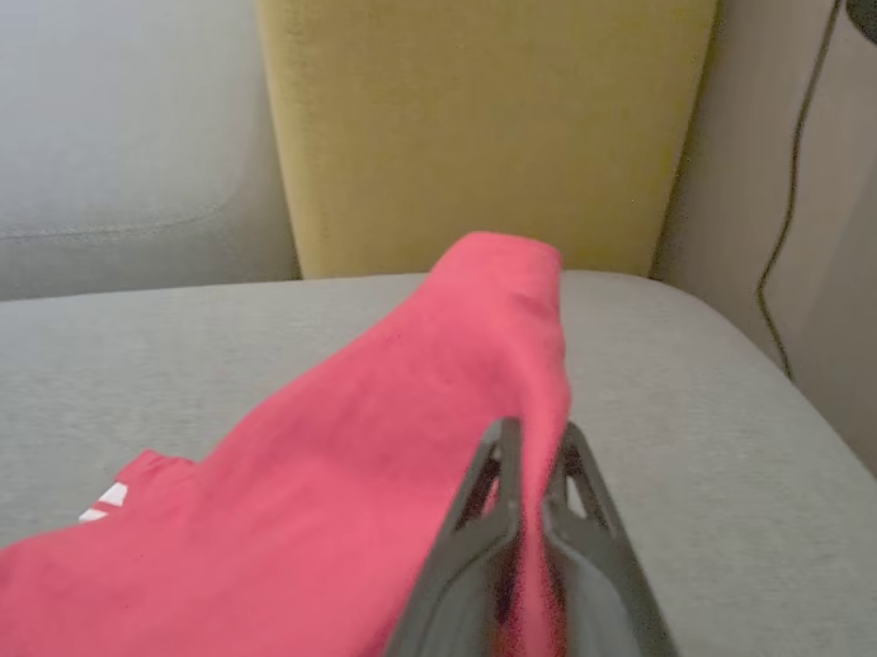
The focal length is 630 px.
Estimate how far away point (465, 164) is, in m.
0.453
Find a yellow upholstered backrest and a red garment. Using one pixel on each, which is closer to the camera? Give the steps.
Yellow upholstered backrest: pixel (489, 6), depth ≈ 38.9 cm
Red garment: pixel (133, 653), depth ≈ 15.4 cm
Depths: 15.4 < 38.9
Closer: red garment
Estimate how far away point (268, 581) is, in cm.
16.8
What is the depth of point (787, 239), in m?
0.386
